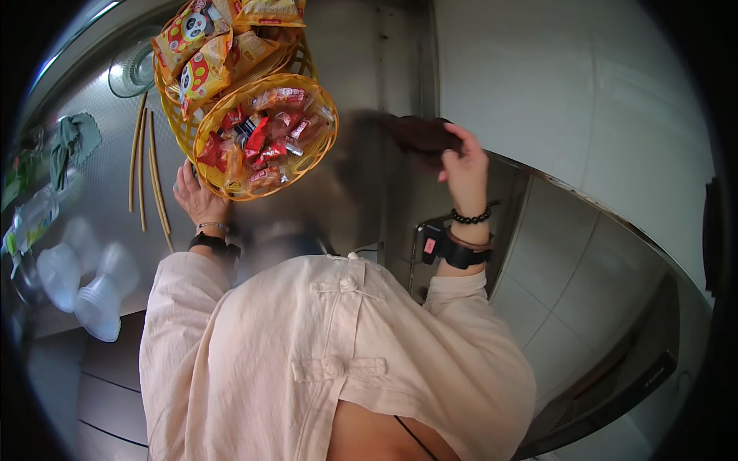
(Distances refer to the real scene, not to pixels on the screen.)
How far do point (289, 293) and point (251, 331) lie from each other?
0.060 m

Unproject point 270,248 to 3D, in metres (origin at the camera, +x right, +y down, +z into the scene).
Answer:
(-0.228, 0.023, 0.557)

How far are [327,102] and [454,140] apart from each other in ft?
0.591

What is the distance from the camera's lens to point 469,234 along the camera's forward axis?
0.974ft

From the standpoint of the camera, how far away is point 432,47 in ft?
1.105

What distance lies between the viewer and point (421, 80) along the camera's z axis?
0.410 metres

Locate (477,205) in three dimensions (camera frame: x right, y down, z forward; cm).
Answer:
(15.0, -4.4, 28.0)

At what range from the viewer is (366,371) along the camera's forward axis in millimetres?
164

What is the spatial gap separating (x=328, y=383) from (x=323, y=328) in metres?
0.048

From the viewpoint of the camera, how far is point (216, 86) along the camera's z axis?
18.0 cm

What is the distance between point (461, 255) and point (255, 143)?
0.314 meters

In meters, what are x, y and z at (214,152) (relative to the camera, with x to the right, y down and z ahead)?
(-0.181, -0.106, 0.232)

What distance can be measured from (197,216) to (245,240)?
0.633ft

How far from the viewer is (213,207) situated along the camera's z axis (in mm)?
343

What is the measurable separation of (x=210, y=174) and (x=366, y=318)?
10.16 inches

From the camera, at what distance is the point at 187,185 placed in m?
0.303

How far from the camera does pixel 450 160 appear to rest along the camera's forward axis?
28.7cm

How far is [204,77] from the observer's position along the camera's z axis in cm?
16.6
